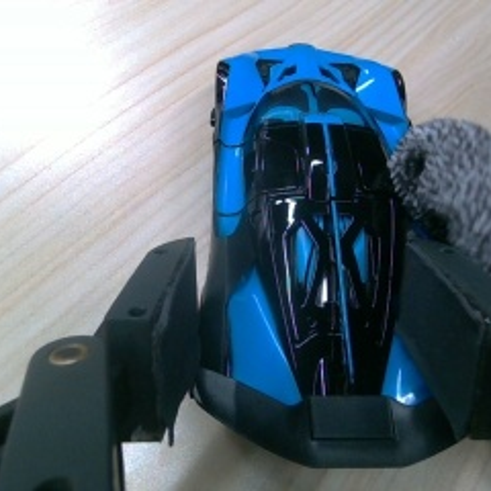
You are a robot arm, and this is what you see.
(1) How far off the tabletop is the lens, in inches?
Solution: The camera is at 5.0 inches.
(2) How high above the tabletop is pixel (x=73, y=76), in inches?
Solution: Its height is 0.0 inches.
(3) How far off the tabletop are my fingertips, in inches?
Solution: The drop is 1.0 inches.
